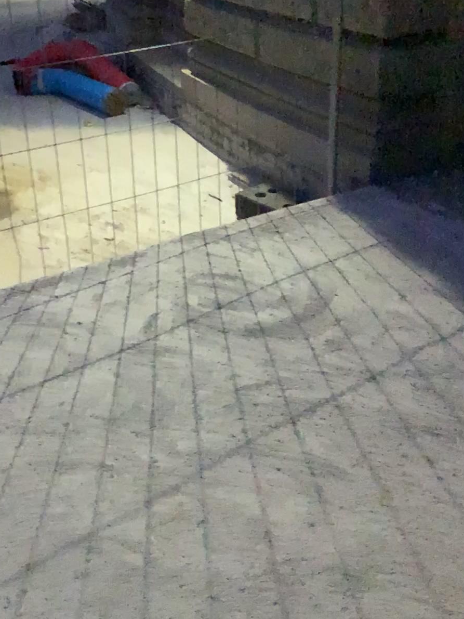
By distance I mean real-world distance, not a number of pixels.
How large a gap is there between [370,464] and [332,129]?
81.9 inches

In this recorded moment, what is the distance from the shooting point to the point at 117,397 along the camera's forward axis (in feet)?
8.17

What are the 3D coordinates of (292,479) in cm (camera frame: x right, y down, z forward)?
(15, 43, 215)

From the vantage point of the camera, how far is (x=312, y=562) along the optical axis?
6.30 ft

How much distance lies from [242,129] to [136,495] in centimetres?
194

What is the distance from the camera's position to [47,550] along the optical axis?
1964mm

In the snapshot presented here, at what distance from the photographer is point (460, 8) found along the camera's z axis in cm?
374

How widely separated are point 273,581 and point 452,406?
0.82 meters

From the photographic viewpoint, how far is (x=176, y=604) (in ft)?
6.00

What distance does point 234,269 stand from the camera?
319 centimetres

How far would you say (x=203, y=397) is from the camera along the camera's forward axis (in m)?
2.47

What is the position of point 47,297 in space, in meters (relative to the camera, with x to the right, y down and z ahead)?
(-0.68, -0.05, 3.04)

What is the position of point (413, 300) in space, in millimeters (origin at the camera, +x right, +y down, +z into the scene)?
(633, -33, 2934)

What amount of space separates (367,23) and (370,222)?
3.04 ft

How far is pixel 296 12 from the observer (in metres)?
3.85

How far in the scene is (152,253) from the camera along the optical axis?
3.34m
